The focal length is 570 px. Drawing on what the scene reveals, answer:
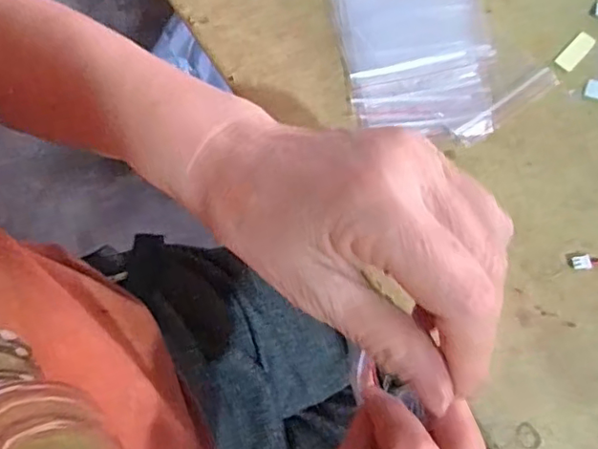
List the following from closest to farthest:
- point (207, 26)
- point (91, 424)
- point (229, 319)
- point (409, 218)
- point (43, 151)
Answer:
point (409, 218)
point (91, 424)
point (207, 26)
point (229, 319)
point (43, 151)

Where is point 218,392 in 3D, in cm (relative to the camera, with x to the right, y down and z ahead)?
(-6.1, 12.6, 43.7)

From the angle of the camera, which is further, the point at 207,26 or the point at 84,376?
the point at 207,26

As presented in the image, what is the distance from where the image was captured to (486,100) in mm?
332

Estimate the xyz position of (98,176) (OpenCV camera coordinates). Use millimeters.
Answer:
(-391, -95, 1120)

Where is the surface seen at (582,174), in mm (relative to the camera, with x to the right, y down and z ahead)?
(160, -28, 323)

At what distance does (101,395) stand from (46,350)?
0.040 metres

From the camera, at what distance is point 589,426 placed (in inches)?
11.46

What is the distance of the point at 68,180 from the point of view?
1.110 meters

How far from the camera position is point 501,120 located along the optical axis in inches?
12.91

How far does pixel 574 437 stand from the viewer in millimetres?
290

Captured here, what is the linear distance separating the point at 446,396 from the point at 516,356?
0.133 meters

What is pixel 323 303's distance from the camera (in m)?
0.201

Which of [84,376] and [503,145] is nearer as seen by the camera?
[84,376]

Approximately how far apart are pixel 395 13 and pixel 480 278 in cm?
22.9

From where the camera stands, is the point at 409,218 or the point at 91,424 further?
the point at 91,424

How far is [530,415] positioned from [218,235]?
19.0 centimetres

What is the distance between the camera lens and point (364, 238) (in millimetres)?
176

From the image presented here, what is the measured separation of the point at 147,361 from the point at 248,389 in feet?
0.365

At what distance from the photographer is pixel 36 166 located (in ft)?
3.615

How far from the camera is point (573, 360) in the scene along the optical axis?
0.981ft

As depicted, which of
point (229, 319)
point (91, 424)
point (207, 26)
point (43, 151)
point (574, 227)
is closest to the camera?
point (91, 424)

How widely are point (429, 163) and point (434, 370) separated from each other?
68 mm
